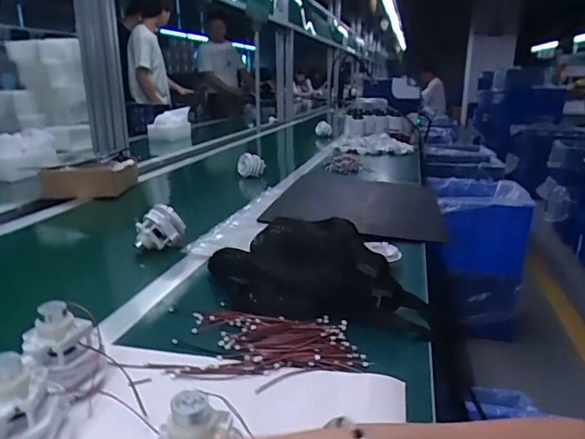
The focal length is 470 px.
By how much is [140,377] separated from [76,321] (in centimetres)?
8.4

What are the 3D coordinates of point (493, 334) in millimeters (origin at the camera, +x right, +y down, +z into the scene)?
(926, 527, 2160)

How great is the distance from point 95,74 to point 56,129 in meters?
0.84

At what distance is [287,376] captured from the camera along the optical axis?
0.47 m

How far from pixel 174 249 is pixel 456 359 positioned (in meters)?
1.73

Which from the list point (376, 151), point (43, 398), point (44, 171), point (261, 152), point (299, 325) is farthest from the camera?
point (261, 152)

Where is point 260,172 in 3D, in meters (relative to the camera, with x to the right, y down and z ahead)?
(-0.099, -0.147, 1.460)

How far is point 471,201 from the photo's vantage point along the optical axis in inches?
81.15

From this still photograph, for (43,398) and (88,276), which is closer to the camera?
(43,398)

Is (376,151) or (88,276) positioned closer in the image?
(88,276)

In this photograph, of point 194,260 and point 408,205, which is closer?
point 194,260

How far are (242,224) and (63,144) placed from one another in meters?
1.40

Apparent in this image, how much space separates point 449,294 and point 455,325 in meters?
0.18

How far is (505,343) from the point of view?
2.20m

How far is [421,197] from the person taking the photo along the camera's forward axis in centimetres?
123.0

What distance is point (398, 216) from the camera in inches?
44.91

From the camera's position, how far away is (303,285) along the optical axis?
0.58 metres

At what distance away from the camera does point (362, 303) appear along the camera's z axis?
58.1 centimetres

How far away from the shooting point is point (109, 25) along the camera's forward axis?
1268mm

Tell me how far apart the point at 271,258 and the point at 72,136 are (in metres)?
1.67

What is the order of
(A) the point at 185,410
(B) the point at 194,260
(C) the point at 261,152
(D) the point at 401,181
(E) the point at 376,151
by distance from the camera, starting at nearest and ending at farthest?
(A) the point at 185,410 → (B) the point at 194,260 → (D) the point at 401,181 → (E) the point at 376,151 → (C) the point at 261,152

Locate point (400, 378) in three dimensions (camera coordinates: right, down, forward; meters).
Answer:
(0.107, 0.158, 0.465)

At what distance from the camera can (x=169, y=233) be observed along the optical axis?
80.7 cm
